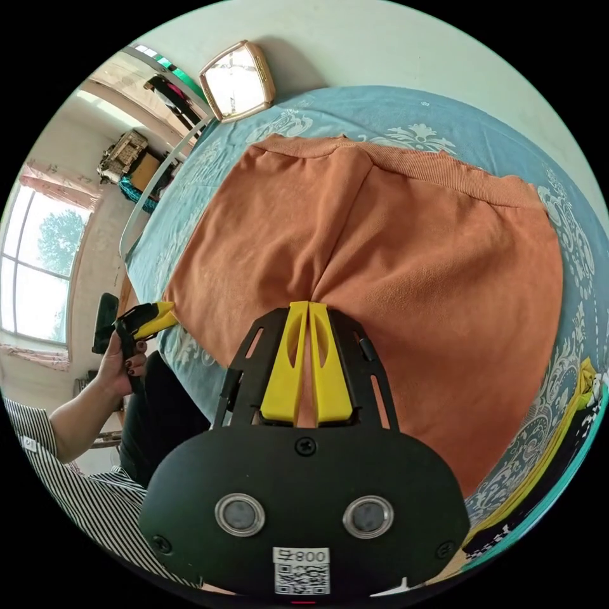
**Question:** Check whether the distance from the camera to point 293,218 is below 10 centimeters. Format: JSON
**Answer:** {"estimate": false}

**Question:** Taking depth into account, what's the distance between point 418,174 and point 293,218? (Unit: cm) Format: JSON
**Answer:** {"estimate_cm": 19.2}

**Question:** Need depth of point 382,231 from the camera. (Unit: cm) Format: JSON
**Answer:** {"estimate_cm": 16.6}

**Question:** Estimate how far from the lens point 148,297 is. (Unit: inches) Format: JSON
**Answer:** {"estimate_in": 17.5}

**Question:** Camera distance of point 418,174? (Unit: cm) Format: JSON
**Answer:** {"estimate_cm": 17.5}

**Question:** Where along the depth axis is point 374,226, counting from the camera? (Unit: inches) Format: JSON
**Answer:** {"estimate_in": 6.5}

